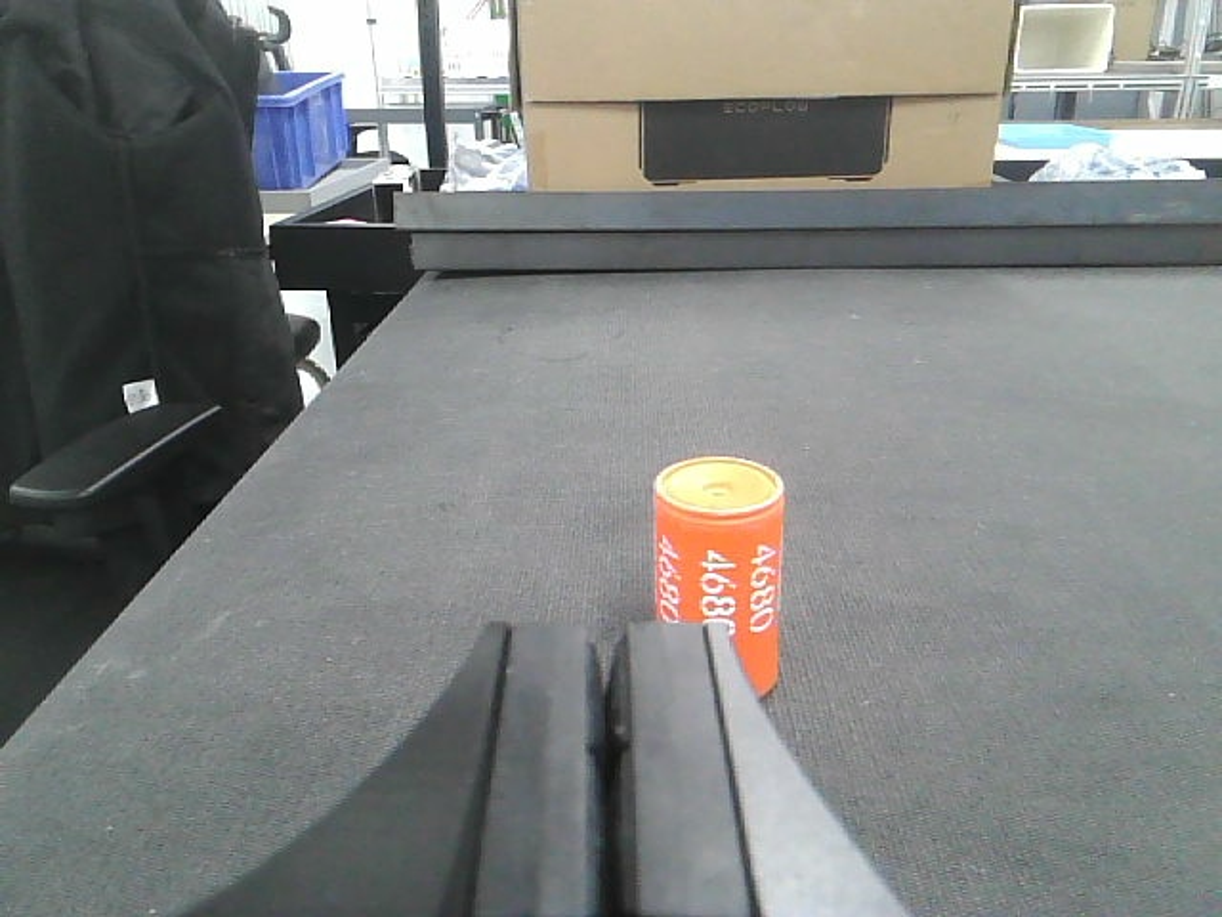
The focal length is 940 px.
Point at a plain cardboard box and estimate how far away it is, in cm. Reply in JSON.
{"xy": [936, 56], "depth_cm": 86.5}
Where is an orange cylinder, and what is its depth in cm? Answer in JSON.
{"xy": [718, 507], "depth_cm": 31.4}
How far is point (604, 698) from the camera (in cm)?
9.4
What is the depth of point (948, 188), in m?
0.88
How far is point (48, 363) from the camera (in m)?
0.91
